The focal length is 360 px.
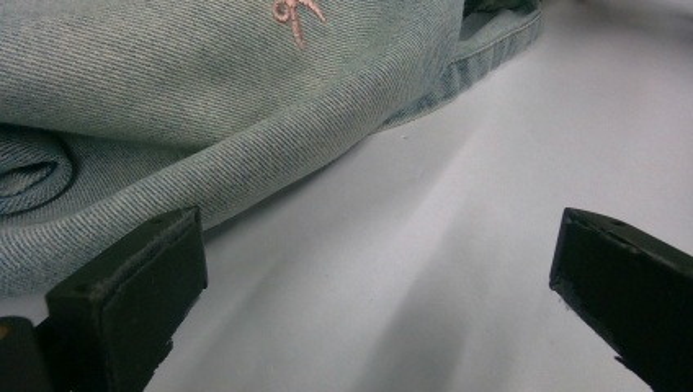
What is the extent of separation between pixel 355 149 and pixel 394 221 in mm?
38

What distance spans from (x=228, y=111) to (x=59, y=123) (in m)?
0.047

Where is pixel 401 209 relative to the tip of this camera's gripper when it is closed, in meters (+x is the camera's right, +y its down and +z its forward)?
(0.013, -0.002, 0.031)

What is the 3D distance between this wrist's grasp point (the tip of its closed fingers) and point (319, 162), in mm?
32

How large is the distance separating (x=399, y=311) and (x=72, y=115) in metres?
0.117

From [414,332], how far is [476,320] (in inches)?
0.93

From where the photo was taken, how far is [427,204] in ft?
0.485

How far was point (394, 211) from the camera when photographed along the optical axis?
14.4 cm

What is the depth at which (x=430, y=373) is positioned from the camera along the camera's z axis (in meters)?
0.114

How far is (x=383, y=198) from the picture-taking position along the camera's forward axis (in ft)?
0.480

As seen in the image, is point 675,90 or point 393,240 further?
point 675,90

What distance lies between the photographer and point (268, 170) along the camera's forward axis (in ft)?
0.376

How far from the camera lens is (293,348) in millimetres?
112

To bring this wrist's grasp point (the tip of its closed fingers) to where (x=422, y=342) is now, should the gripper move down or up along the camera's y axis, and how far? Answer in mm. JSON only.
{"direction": "down", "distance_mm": 42}

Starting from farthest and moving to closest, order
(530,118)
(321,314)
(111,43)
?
(530,118), (321,314), (111,43)

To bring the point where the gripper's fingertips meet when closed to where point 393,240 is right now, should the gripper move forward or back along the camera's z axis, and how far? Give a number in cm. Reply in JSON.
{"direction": "forward", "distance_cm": 2.4}

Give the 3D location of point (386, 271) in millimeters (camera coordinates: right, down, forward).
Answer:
(15, 28, 130)

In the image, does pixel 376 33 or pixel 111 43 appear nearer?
pixel 111 43

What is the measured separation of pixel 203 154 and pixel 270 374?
69 mm

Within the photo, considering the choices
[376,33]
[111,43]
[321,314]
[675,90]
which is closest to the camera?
[111,43]

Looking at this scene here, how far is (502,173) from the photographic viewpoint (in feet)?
0.533

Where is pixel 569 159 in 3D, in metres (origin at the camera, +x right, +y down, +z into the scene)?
(0.110, -0.018, 0.173)

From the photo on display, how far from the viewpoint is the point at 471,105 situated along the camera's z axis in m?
0.183

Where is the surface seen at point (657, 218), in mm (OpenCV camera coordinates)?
(143, 10, 162)

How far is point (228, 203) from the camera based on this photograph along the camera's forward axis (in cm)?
10.7

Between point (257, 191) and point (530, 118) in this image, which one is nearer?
point (257, 191)

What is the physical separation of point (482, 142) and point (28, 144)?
17.7 centimetres
